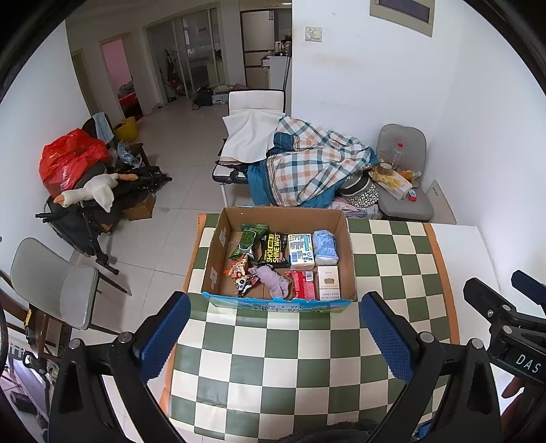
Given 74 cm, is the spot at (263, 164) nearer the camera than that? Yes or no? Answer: No
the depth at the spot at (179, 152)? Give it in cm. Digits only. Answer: 219.2
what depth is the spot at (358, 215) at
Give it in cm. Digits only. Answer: 117.2
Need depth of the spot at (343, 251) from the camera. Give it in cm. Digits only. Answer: 50.6
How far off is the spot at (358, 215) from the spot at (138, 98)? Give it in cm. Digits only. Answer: 458.5
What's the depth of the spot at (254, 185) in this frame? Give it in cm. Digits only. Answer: 120.0
